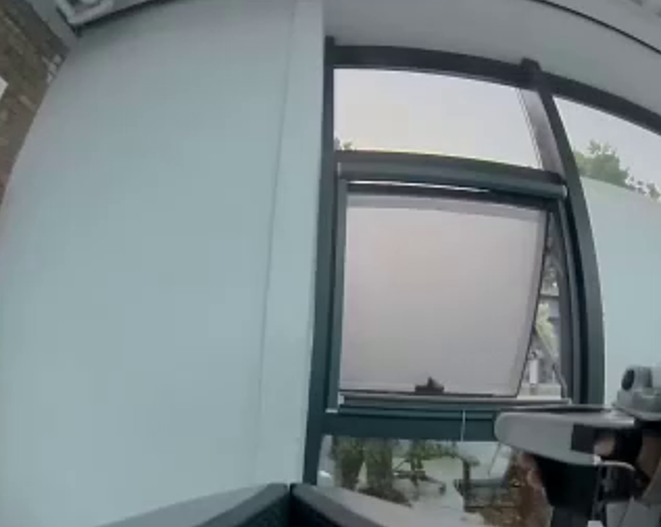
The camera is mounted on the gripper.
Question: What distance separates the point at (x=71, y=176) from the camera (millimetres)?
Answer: around 829 mm

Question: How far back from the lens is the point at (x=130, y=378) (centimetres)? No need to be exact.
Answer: around 63 cm

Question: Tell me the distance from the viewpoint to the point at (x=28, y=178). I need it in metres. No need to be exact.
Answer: around 0.84 m

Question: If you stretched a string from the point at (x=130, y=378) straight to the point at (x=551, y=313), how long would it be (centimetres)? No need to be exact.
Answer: around 147 cm

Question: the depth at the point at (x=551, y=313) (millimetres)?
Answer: around 1154 mm

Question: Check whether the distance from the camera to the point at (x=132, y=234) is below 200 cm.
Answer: yes

